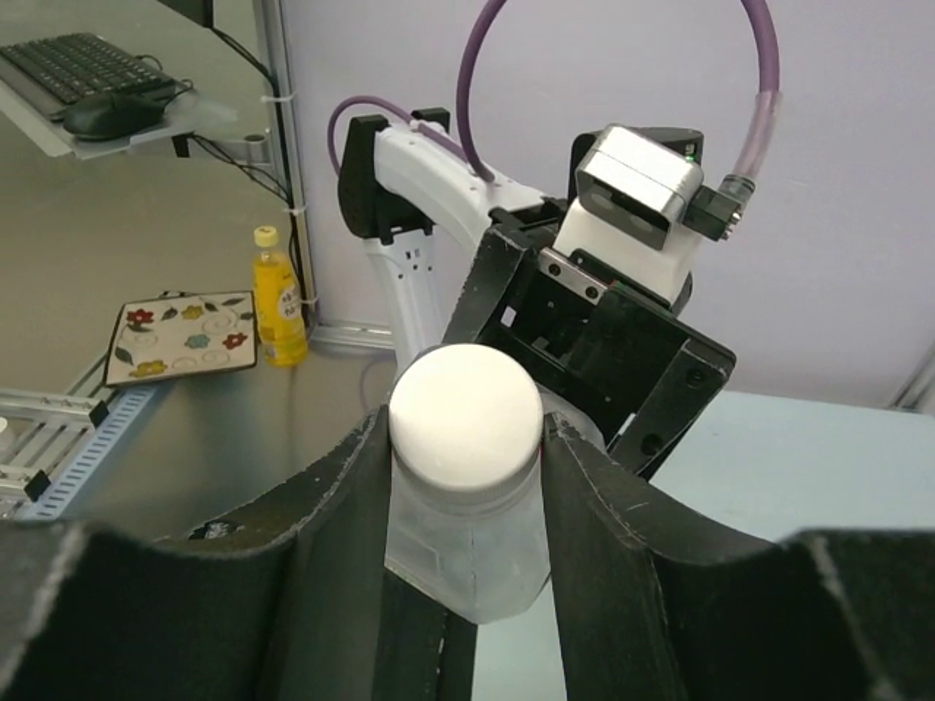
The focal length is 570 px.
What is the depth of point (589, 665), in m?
0.081
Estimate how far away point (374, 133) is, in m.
0.495
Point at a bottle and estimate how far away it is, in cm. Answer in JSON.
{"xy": [278, 295], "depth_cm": 81.1}
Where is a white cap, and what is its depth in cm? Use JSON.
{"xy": [465, 405], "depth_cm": 13.9}
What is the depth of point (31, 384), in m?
0.833
